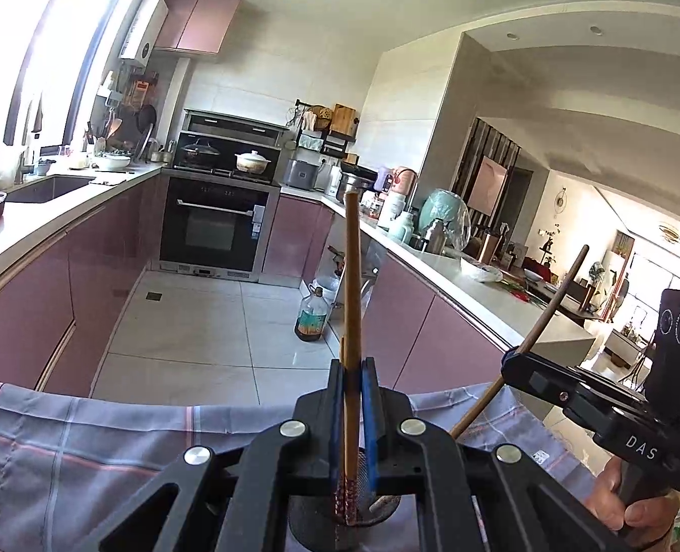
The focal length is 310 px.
- estimated depth of the point at (485, 192): 11.6 feet
- measured distance the point at (518, 217) to the point at (485, 192): 3.2 feet
- distant one of the point at (614, 329), the point at (341, 121): The point at (614, 329)
